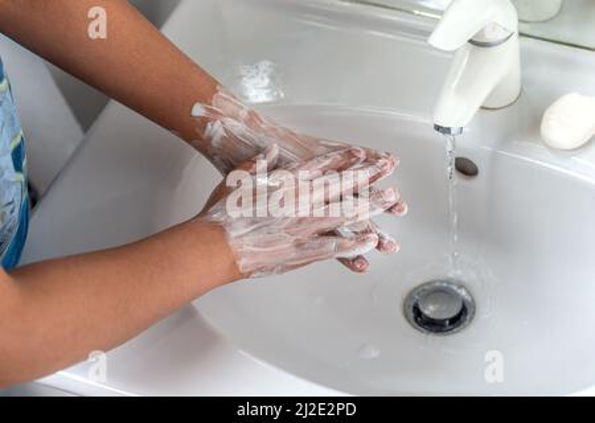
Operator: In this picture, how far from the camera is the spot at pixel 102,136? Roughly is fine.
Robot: 1182mm
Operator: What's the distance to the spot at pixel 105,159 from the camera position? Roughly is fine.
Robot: 1165mm
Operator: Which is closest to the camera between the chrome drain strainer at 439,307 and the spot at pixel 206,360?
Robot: The spot at pixel 206,360
